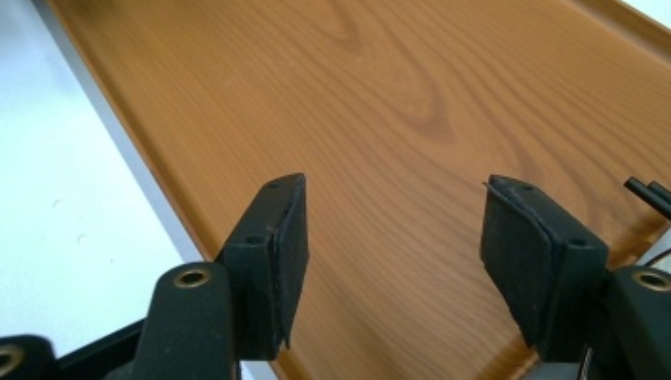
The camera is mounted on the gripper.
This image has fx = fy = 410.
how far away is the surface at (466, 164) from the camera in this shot Depth: 18.7 cm.
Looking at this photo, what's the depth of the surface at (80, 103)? I'd say 21.2 cm.
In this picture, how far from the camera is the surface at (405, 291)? Approximately 15.8 cm.
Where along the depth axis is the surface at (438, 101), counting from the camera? 20.6 cm from the camera.
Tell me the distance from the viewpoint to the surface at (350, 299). The camera is 15.8 cm from the surface at (350, 299).
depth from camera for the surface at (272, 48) Roughly 23.0 cm from the viewpoint.
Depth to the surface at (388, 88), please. Roughly 21.2 cm from the viewpoint.
